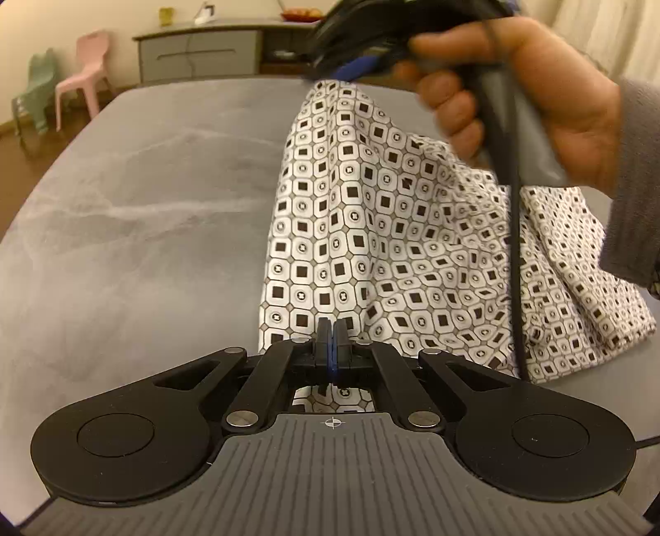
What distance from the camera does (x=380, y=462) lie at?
0.05 meters

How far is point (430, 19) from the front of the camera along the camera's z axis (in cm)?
12.9

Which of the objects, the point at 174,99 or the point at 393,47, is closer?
the point at 393,47

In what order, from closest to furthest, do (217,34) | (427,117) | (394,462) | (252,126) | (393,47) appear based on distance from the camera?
(394,462) → (393,47) → (252,126) → (427,117) → (217,34)

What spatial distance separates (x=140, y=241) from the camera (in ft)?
0.67

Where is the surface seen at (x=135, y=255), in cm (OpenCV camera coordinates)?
(-15.0, -0.6, 19.6)

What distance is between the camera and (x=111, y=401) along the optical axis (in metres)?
0.06

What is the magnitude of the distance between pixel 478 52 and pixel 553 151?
0.212ft

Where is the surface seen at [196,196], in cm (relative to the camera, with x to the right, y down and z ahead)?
(-12.1, -5.8, 24.3)

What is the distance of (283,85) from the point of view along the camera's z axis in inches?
17.25

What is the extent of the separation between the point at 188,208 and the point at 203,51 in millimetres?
1481

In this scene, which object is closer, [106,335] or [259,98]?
[106,335]

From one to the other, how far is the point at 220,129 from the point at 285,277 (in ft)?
0.81

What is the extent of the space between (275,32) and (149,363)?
5.799 feet

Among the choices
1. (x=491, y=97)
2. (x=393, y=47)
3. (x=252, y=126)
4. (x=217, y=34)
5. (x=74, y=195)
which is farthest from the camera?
(x=217, y=34)

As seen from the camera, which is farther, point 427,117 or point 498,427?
point 427,117

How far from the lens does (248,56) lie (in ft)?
4.08

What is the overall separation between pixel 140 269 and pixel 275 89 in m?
0.37

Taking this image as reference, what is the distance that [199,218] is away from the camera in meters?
0.23

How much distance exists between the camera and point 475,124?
148mm

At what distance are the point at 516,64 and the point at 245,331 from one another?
212mm

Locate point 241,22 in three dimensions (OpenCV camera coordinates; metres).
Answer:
(-0.486, -1.232, 1.165)

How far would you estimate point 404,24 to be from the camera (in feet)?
0.45
